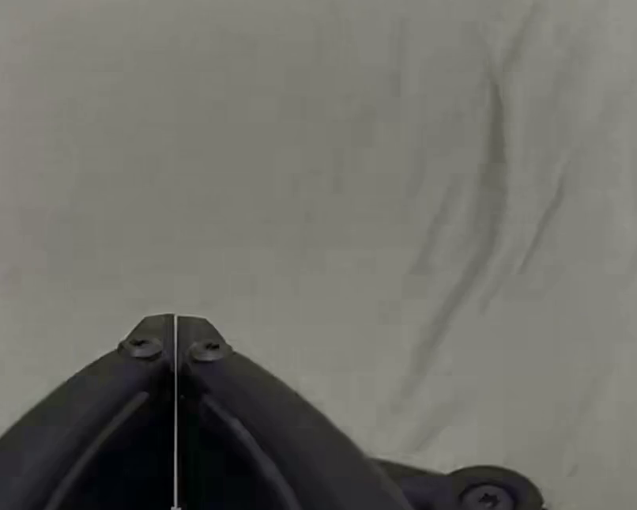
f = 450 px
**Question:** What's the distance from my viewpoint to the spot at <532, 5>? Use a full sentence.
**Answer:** Relative to the camera, the spot at <532, 5> sits at a depth of 15 inches.

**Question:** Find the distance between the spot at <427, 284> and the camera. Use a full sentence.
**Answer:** From where the picture was taken, the spot at <427, 284> is about 10 inches away.

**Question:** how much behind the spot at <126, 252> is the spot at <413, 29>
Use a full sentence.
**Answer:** Seen from the camera, the spot at <413, 29> lies further off than the spot at <126, 252> by about 4 inches.

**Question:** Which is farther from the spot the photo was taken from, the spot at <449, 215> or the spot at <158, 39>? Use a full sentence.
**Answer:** Of the spot at <449, 215> and the spot at <158, 39>, the one sitting further away is the spot at <158, 39>.

